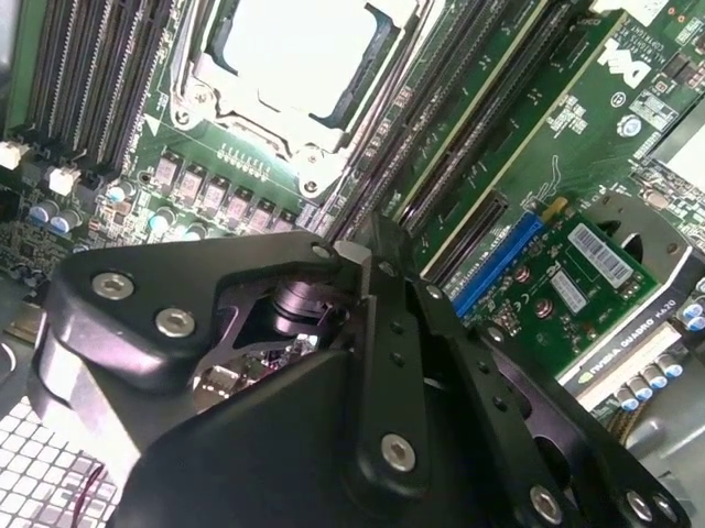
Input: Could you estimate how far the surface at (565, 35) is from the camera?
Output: ~5.6 inches
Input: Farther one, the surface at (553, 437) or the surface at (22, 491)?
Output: The surface at (22, 491)
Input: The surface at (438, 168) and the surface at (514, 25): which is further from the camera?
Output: The surface at (438, 168)
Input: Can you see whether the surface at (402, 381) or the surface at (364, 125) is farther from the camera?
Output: The surface at (364, 125)
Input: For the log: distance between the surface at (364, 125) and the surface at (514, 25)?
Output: ~2.4 inches
